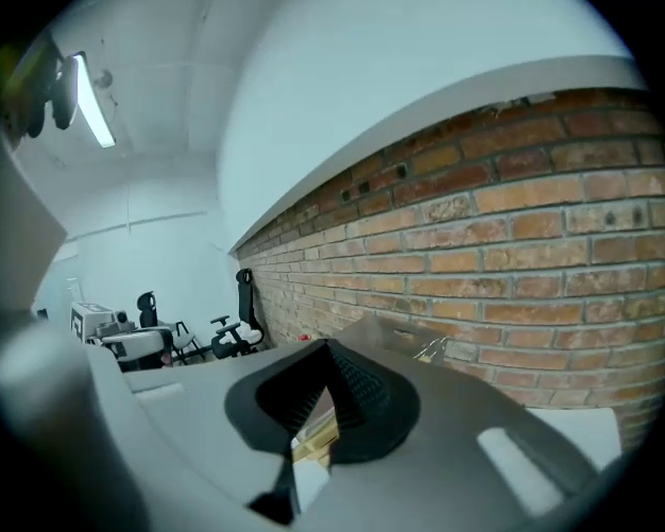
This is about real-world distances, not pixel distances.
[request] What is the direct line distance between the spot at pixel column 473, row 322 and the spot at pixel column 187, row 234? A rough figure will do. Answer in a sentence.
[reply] Taking depth into account, the spot at pixel column 473, row 322 and the spot at pixel column 187, row 234 are 2930 millimeters apart.
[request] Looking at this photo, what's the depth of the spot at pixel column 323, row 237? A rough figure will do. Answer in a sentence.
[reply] The photo places the spot at pixel column 323, row 237 at a depth of 631 millimeters.
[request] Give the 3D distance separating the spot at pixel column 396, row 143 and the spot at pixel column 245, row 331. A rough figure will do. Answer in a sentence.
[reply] The segment joining the spot at pixel column 396, row 143 and the spot at pixel column 245, row 331 has a length of 1853 millimeters.
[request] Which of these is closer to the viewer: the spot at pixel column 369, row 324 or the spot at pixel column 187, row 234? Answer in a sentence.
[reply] Between the spot at pixel column 369, row 324 and the spot at pixel column 187, row 234, the one that comes first in depth is the spot at pixel column 369, row 324.
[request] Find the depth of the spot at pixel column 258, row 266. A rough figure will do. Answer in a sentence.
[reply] In camera coordinates, the spot at pixel column 258, row 266 has a depth of 1419 millimeters.
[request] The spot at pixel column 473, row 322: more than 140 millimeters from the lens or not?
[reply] Yes.
